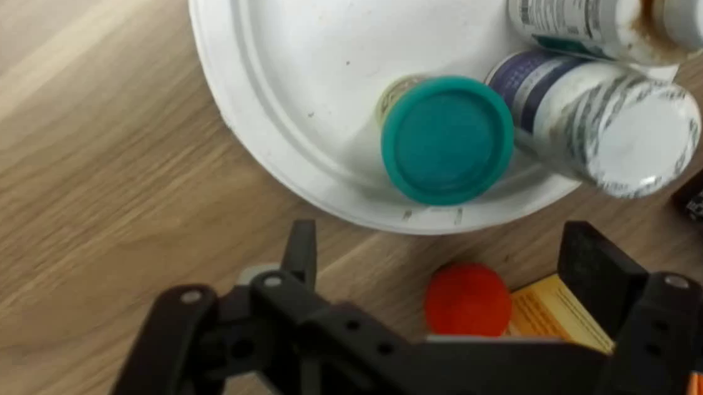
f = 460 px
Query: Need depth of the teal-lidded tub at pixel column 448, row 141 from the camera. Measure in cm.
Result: About 17.6 centimetres.
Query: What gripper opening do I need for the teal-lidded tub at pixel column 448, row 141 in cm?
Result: About 5.1 centimetres.
